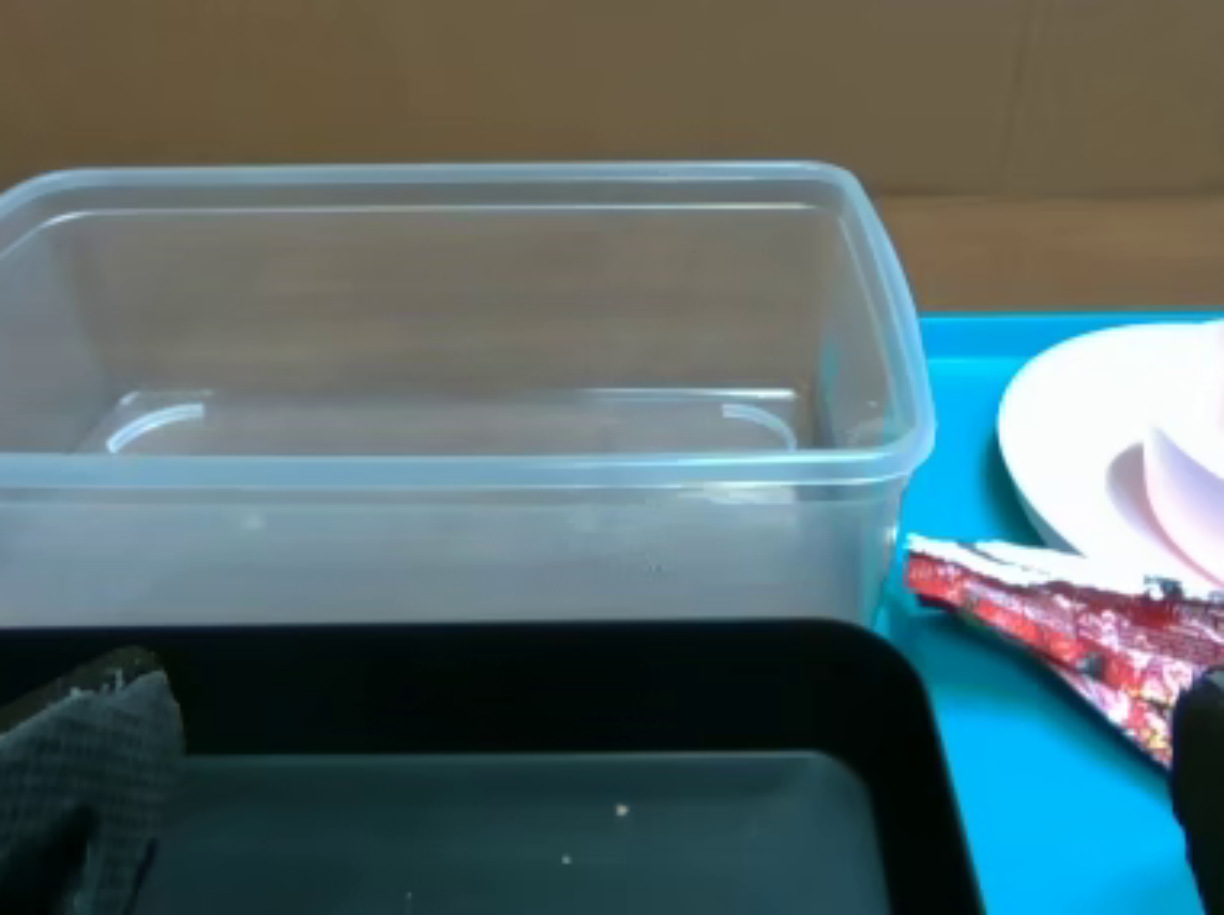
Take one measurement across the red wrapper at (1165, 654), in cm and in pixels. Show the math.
Real size: about 4.4 cm
Endpoints: (1145, 749), (1181, 586)
Size in the image = sqrt((1181 - 1145)^2 + (749 - 586)^2) = 167 px
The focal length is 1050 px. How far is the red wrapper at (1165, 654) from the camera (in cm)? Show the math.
Depth = focal length * real size / size in the image = 1050 * 4.4 / 167 = 27.7 cm
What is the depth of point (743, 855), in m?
0.256
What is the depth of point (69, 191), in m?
0.392
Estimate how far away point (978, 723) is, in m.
0.288
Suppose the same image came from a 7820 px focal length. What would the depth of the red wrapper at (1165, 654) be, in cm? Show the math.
Depth = focal length * real size / size in the image = 7820 * 4.4 / 167 = 206.0 cm
